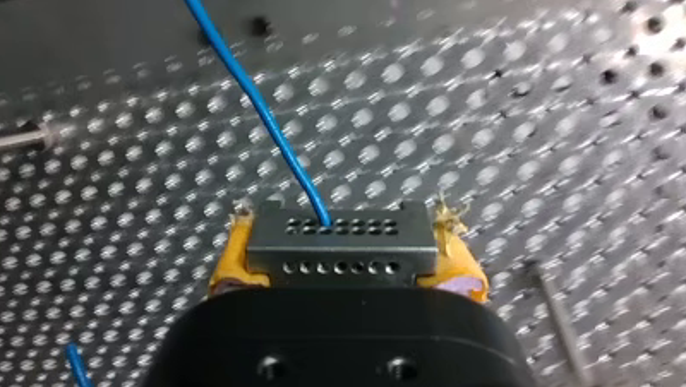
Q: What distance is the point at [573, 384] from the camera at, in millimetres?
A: 291mm
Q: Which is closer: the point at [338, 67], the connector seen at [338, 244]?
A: the connector seen at [338, 244]
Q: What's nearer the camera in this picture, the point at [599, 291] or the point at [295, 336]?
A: the point at [295, 336]
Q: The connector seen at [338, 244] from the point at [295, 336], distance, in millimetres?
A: 42mm
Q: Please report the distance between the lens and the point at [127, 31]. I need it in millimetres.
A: 291mm
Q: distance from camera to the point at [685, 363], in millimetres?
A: 275mm
